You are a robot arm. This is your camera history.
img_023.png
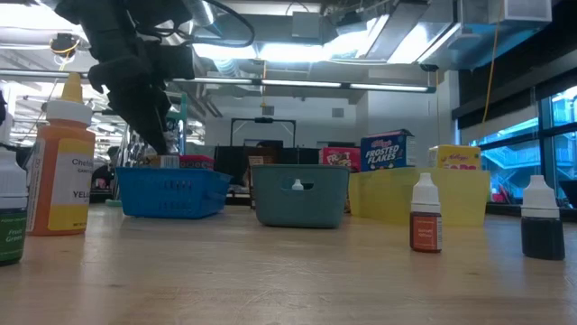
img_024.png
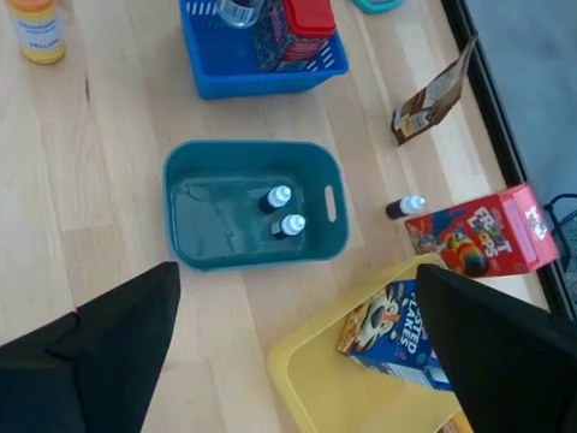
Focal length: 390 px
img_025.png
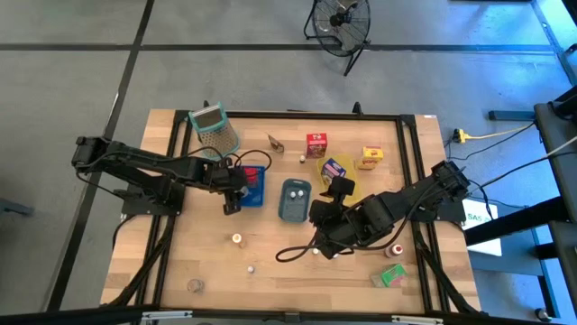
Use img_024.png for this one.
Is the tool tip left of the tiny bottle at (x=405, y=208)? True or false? True
